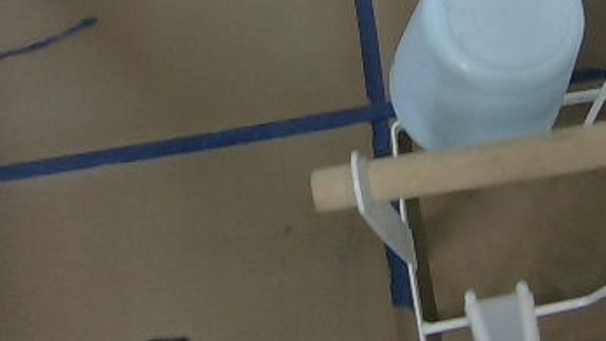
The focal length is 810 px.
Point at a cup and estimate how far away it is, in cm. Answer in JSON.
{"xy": [489, 44], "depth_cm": 28.0}
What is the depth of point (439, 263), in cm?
41.2
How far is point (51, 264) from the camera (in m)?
0.45
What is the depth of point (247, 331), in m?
0.42
